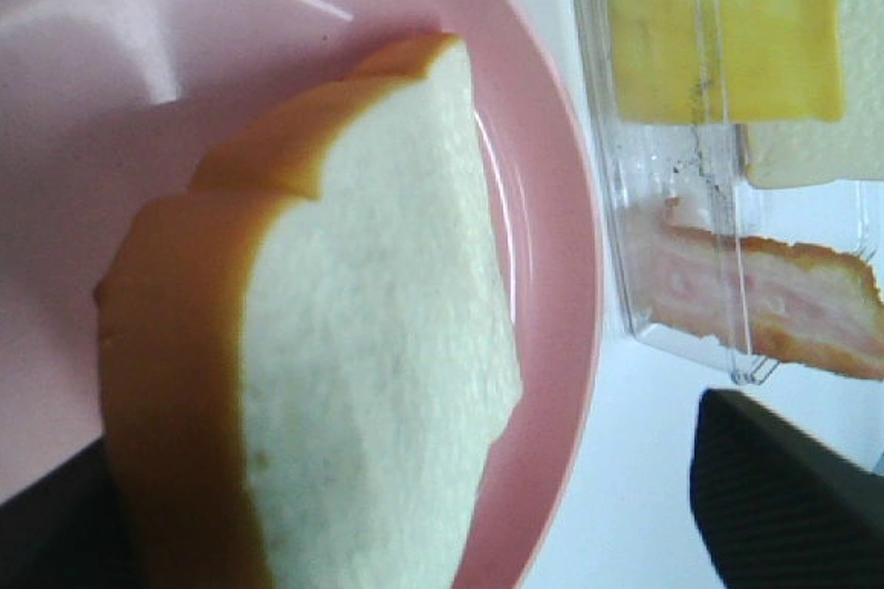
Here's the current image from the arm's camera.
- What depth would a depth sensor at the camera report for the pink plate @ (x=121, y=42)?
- 14.9 centimetres.
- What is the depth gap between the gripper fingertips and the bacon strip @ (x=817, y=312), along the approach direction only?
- 10.8 centimetres.
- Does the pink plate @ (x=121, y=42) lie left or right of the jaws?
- Left.
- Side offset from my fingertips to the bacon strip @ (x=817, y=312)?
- 11.8 centimetres right.
